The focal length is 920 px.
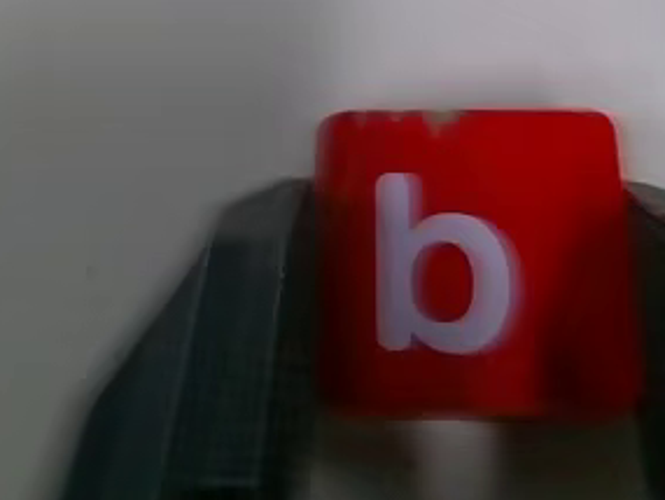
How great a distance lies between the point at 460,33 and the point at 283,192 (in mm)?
38

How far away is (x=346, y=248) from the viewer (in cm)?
9.5

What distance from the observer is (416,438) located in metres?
0.101

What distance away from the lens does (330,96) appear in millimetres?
116

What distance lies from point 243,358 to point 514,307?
0.033 meters

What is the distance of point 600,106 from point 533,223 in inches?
1.18

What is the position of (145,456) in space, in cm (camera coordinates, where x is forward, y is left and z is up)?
(6.4, 1.3, -1.4)

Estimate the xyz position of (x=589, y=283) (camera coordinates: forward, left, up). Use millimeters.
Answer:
(92, -25, -3)

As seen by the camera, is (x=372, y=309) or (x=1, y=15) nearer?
(x=372, y=309)

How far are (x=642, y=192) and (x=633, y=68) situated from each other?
2.8 cm

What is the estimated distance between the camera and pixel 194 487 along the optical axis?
0.062m

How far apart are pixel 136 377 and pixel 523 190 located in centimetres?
4.6

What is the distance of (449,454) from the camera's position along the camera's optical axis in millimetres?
101

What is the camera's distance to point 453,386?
90 millimetres

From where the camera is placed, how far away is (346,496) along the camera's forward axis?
99mm

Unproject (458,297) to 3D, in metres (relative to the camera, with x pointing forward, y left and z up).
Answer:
(0.092, -0.012, -0.005)

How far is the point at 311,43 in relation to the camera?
0.119m

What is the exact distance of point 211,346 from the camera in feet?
0.232

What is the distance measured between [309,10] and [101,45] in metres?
0.028
